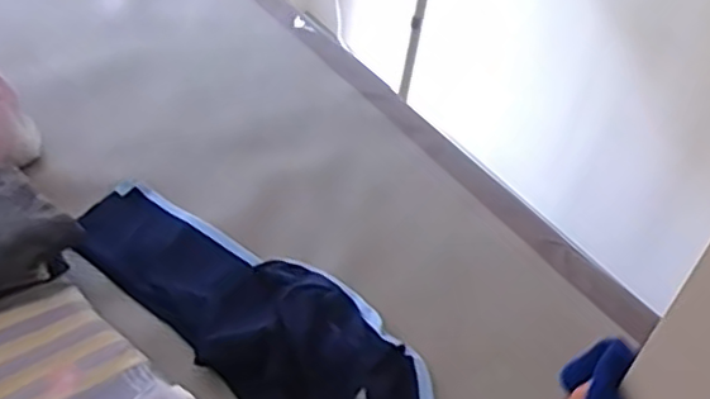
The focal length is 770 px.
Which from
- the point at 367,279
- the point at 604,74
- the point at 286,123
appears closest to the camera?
the point at 367,279

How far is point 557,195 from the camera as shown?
7.394 ft

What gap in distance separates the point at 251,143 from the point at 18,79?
49.6 centimetres

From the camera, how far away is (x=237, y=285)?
52.83 inches

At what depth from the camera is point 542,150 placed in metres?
2.282

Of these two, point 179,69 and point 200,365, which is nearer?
point 200,365

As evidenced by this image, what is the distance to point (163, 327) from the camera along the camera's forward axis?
128.6 centimetres

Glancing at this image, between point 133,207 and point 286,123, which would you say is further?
point 286,123

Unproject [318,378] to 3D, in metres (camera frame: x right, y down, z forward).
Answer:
(-0.057, 0.283, 1.215)

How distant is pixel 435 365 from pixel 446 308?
119 mm

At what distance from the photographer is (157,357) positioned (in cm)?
126.5

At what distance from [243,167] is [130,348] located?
581 mm

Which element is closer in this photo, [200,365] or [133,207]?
[200,365]

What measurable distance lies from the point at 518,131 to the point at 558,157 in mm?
147

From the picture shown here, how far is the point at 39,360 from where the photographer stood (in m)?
1.178

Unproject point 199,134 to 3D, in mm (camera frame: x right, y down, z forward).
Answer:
(-344, -142, 1757)

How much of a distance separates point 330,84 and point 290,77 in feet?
0.345

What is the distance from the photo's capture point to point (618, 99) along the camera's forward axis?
7.300 ft

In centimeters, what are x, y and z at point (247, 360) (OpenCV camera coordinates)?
(-16.7, 25.2, 120.6)

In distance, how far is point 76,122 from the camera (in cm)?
166.6

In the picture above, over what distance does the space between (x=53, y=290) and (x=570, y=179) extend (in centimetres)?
150.8

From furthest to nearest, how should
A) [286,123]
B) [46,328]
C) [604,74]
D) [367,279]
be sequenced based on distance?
[604,74] > [286,123] > [367,279] > [46,328]

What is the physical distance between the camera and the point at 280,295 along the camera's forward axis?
1331mm
